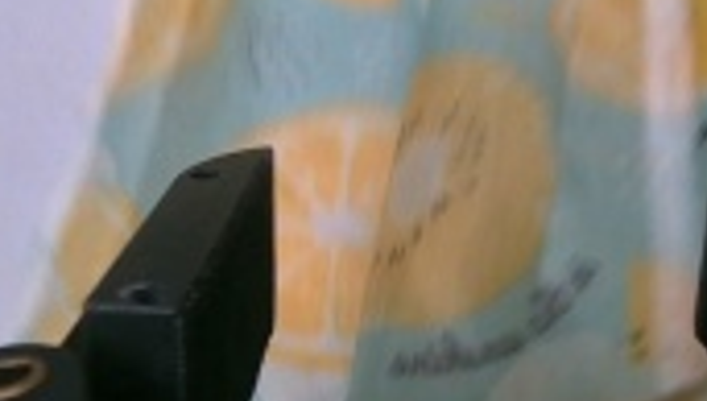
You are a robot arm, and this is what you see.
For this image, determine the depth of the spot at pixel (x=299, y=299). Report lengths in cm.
Around 15.1 centimetres

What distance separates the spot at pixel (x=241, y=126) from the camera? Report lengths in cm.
Around 16.4 centimetres

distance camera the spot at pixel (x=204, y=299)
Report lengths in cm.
Around 7.7 centimetres

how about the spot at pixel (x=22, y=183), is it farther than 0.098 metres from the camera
Yes

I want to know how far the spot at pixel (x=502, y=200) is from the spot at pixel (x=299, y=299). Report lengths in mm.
Around 38 millimetres

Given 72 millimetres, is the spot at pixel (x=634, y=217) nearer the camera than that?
No

